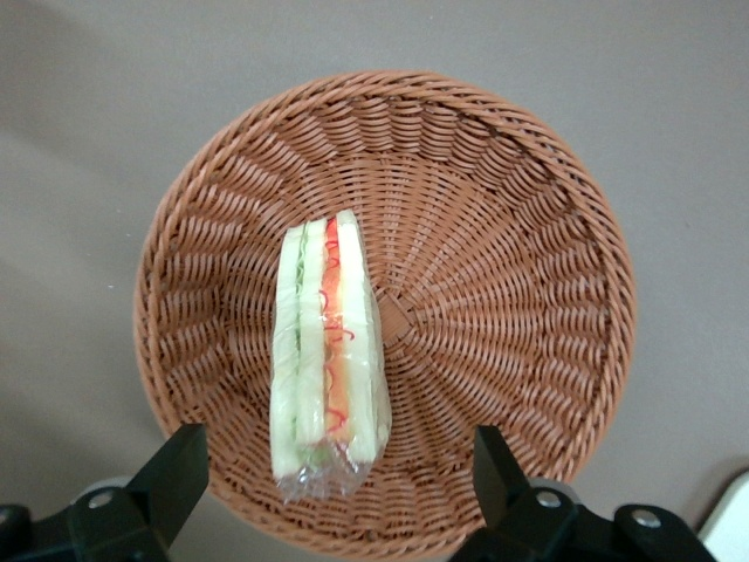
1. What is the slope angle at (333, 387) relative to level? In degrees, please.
37
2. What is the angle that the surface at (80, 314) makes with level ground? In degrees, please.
0
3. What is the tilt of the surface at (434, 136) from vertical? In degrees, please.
27
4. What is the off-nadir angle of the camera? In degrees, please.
7
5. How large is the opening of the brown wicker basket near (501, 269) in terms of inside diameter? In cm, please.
27.1
